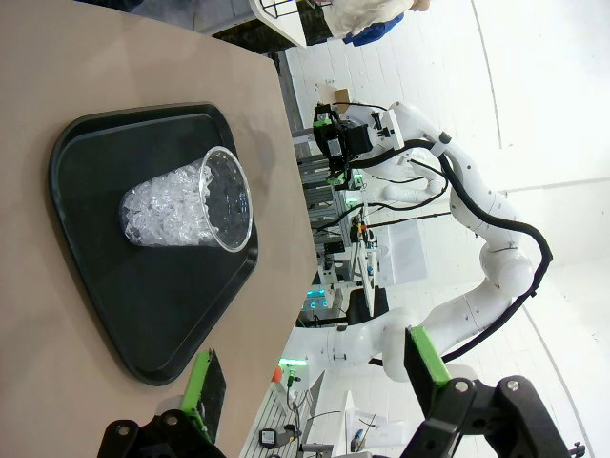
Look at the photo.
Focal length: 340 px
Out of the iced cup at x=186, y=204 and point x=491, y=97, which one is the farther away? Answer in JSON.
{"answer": "point x=491, y=97"}
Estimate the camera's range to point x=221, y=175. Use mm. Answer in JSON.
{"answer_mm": 310}
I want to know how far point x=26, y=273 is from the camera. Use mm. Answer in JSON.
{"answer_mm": 189}
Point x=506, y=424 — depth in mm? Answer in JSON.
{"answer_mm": 88}
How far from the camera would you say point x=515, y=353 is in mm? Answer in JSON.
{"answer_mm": 2908}
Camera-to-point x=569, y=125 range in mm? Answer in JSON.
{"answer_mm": 3165}
